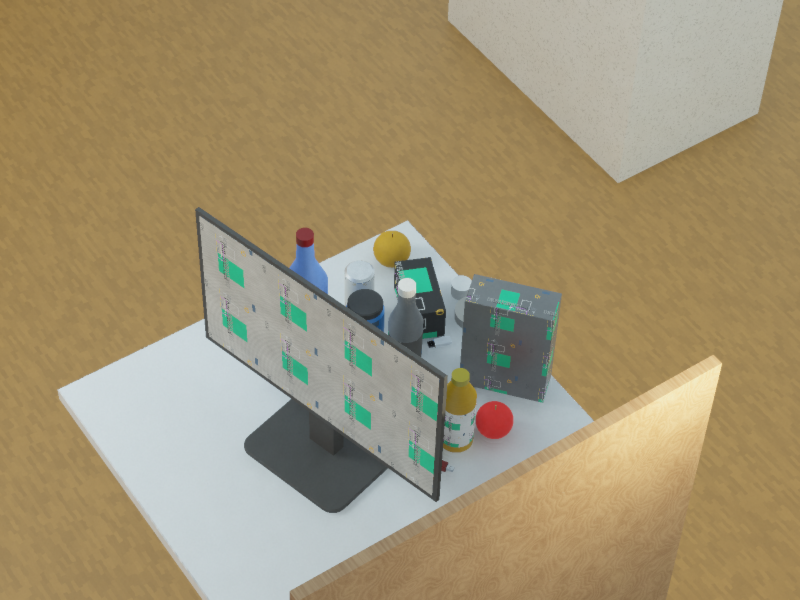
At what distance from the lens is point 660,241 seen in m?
4.838

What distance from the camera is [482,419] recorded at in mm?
3256

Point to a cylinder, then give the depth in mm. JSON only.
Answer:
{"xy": [460, 287], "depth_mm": 3482}

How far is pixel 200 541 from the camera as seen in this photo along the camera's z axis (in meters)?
3.141

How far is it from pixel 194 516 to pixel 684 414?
0.829 m

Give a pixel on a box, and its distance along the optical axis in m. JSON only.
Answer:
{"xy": [425, 293], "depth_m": 3.411}

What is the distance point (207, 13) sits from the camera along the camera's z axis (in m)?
5.369

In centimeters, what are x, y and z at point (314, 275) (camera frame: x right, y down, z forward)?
(-14.4, -4.1, 323.5)

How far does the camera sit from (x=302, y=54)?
526.6cm

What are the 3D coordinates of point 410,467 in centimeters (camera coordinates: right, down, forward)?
(1.7, 26.8, 306.7)

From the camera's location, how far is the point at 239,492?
320.6 cm

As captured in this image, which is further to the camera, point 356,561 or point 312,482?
point 312,482

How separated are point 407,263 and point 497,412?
1.184 feet

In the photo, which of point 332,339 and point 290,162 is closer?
point 332,339

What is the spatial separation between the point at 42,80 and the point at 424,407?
2574 mm

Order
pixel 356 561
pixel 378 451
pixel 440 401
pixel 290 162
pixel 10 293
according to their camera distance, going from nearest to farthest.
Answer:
pixel 356 561
pixel 440 401
pixel 378 451
pixel 10 293
pixel 290 162

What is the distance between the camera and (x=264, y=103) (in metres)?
5.135

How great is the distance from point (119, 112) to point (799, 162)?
1799 mm

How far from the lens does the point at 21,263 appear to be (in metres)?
4.739
